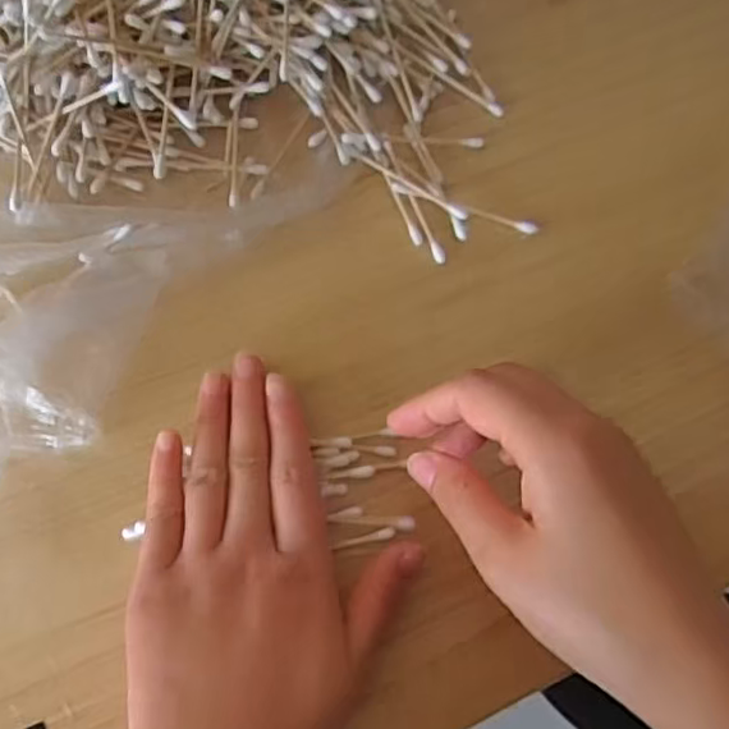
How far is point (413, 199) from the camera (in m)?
0.366
